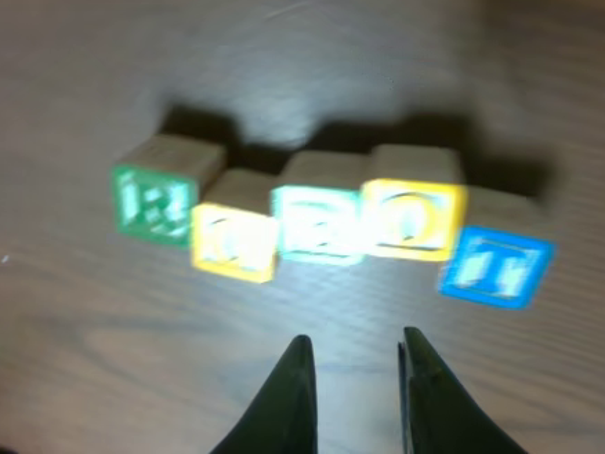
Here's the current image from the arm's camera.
What's the actual width across the yellow-faced cube near (234, 224)?
3.1 cm
What's the z-distance of the yellow-faced cube near (234, 224) from the camera?
15.9 cm
